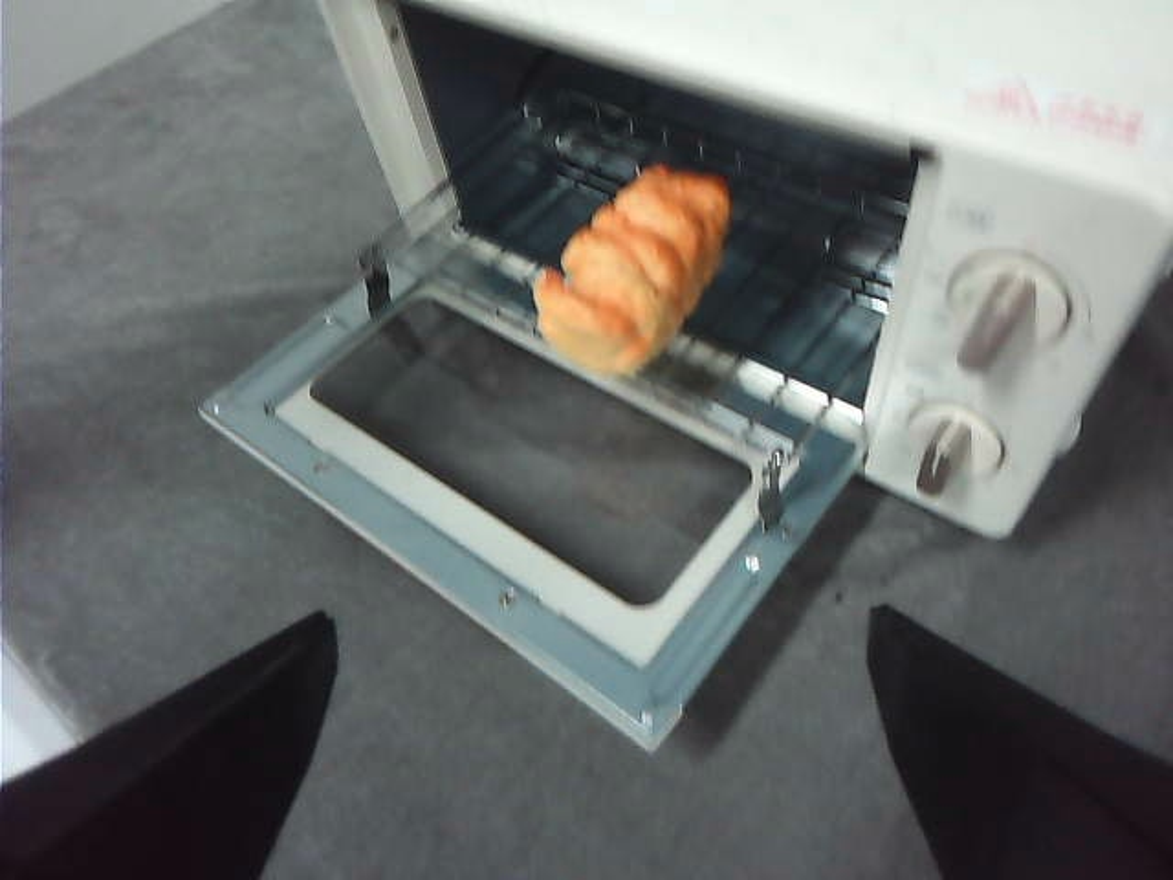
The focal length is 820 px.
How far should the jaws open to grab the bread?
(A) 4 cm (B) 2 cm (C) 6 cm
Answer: C
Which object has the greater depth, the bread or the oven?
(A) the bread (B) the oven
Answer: A
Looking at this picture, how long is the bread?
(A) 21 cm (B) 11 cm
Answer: B
